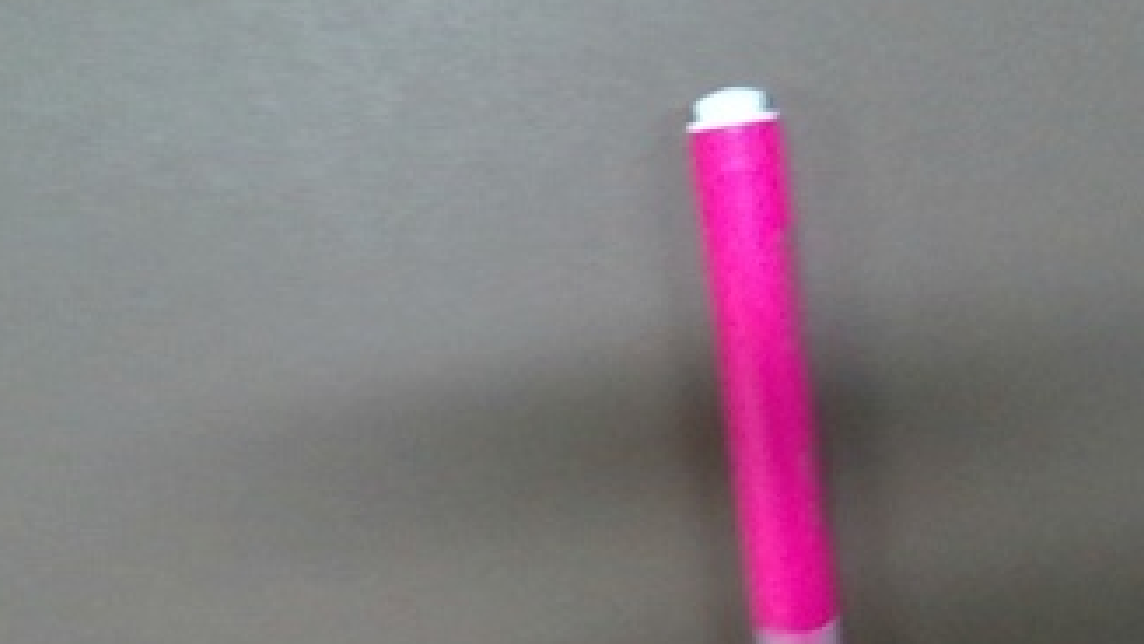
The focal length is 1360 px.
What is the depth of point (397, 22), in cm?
23.9
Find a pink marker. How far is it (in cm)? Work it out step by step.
Pixel: (767, 439)
Edge pixels: (730, 455), (817, 444)
Span in pixels = sqrt((817 - 730)^2 + (455 - 444)^2) = 88 px
True span ≈ 1.6 cm
Depth = focal length * true span / span in pixels = 1360 * 1.6 / 88 = 24.7 cm
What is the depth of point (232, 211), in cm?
24.6
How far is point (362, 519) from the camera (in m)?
0.260
